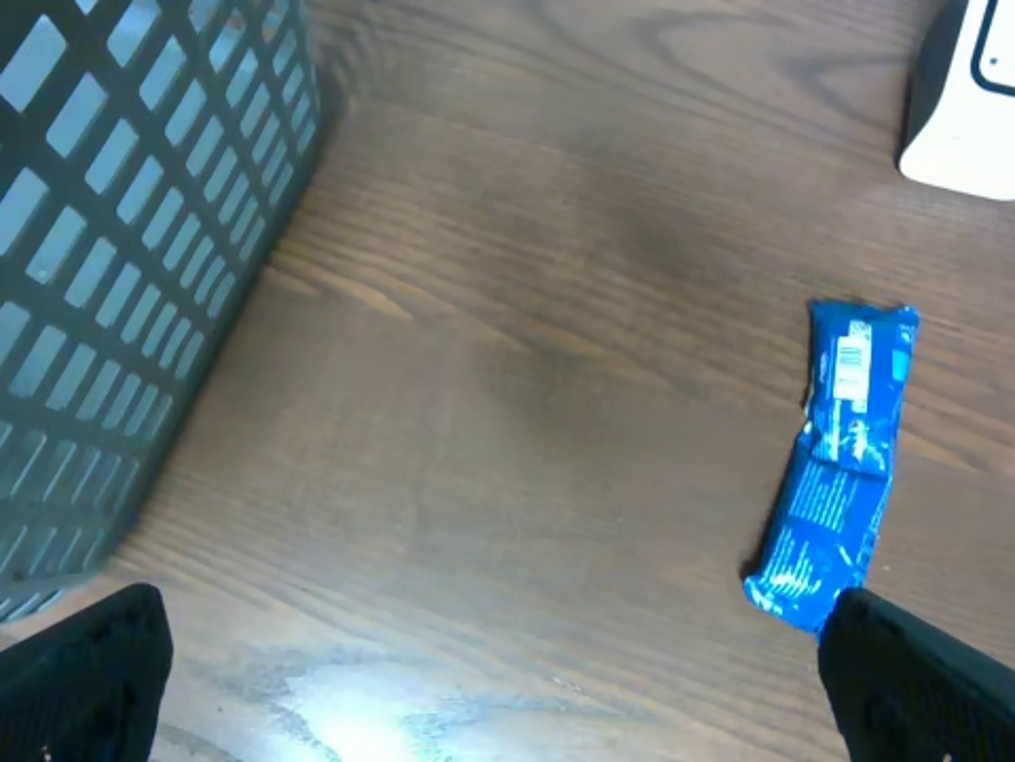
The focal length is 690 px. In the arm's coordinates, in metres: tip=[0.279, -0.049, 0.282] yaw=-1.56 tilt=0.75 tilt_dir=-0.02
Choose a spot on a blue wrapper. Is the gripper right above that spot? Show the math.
Blue wrapper: at (836, 490)
Where the gripper would land: (469, 596)
Error right in the picture ~ 0.198 m
Error up in the picture ~ 0.058 m
Picture right, in the arm's axes = (cos(yaw), sin(yaw)) = (cos(-1.56), sin(-1.56)) = (0.011, -1.000)
Picture up, in the arm's axes = (-sin(yaw), cos(yaw)) = (1.000, 0.011)
Move = error right * picture right + error up * picture up = 0.198 * (0.011, -1.000) + 0.058 * (1.000, 0.011) = (0.060, -0.197) m
New position = tip + move = (0.279, -0.049) + (0.060, -0.197) = (0.339, -0.246) m
Distance to move = sqrt(0.060**2 + (-0.197)**2) = 0.206 m
Lined up (within 0.02 m)? 0.206 >= 0.02, so no
